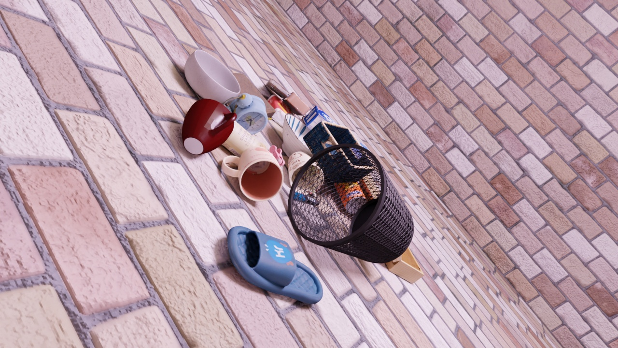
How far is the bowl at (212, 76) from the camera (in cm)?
100.0
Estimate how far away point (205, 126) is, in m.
0.742
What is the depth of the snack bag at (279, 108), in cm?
133.5
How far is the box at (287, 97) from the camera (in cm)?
140.0
